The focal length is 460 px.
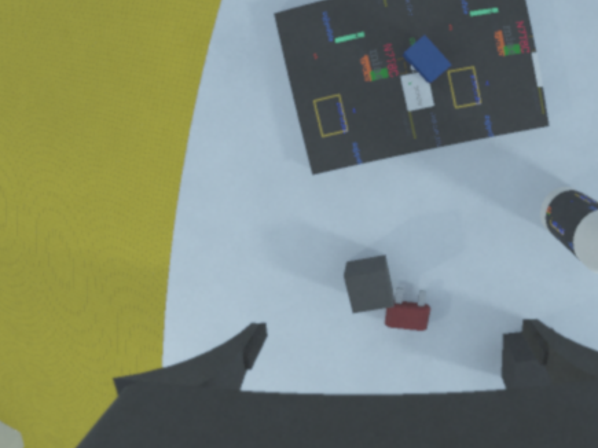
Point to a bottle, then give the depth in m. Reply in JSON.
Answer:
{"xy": [595, 235], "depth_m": 0.281}

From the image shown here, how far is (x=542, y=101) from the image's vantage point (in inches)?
13.73

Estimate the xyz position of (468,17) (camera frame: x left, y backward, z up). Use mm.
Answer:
(-136, -342, 176)

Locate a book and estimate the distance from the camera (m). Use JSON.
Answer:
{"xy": [386, 94], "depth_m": 0.374}

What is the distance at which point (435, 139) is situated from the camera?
0.38 m

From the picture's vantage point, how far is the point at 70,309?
5.584 ft

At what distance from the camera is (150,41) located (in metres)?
1.35

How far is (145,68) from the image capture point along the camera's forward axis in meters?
1.37

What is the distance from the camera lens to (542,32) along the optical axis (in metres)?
0.34

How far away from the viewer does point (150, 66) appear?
53.90 inches

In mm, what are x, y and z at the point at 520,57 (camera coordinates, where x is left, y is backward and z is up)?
(-183, -342, 145)

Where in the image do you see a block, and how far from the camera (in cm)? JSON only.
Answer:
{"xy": [426, 59], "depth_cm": 32.9}

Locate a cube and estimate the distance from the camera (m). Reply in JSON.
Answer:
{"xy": [369, 283], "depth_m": 0.397}

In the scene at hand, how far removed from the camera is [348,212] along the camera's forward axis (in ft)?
1.38

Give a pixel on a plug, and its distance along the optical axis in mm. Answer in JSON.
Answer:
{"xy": [408, 312], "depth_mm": 424}
